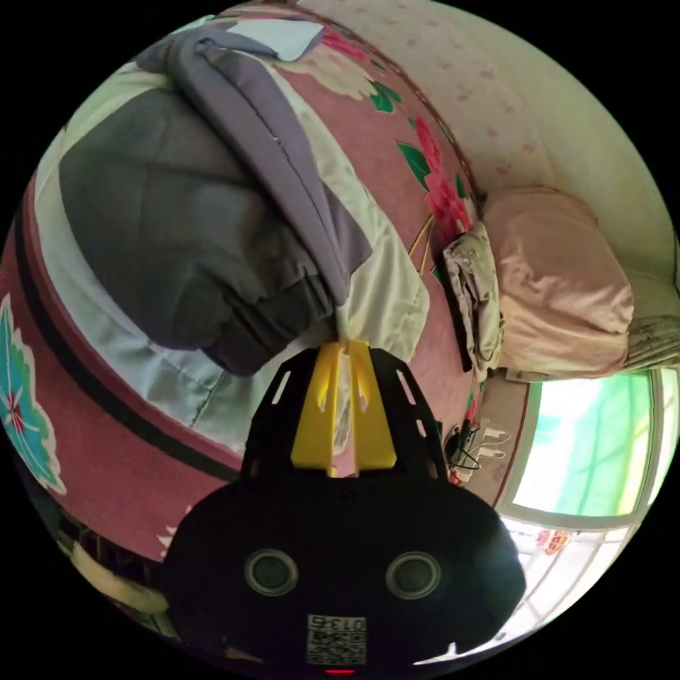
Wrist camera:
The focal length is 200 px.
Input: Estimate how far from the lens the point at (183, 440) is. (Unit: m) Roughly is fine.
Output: The point at (183, 440) appears at a camera distance of 0.11 m.
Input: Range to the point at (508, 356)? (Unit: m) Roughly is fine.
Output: The point at (508, 356) sits 0.73 m from the camera.
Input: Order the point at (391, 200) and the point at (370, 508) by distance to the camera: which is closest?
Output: Between the point at (391, 200) and the point at (370, 508), the one more in the foreground is the point at (370, 508).
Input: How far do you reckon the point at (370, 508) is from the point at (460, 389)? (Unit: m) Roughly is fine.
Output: The estimated distance from the point at (460, 389) to the point at (370, 508) is 0.60 m.
